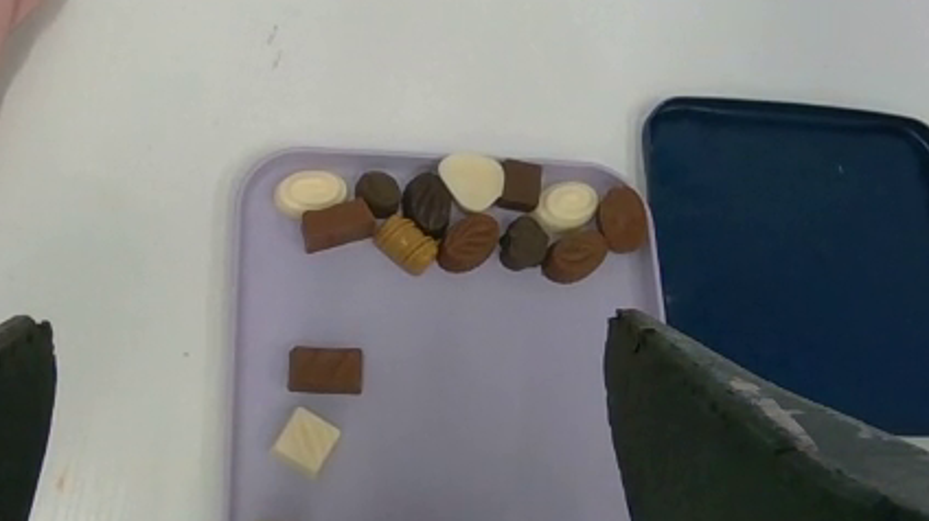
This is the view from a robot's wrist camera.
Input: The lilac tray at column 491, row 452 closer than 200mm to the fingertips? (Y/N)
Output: N
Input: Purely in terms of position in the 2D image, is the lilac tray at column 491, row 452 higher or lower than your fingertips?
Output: lower
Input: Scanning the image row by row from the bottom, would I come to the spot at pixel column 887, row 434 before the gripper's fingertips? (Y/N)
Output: Y
